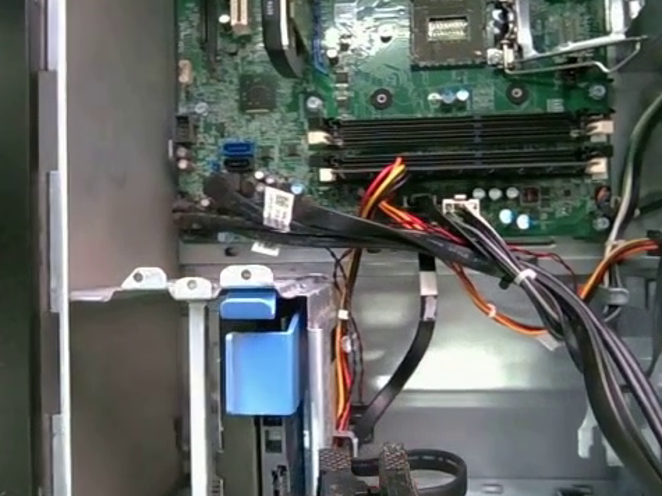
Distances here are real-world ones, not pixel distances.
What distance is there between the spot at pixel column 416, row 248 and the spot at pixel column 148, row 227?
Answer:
~13.8 centimetres
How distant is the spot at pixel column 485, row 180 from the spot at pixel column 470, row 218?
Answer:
~4.7 centimetres
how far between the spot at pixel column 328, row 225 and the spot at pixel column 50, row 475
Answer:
~13.9 centimetres
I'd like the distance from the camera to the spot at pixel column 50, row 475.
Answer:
~17.0 centimetres
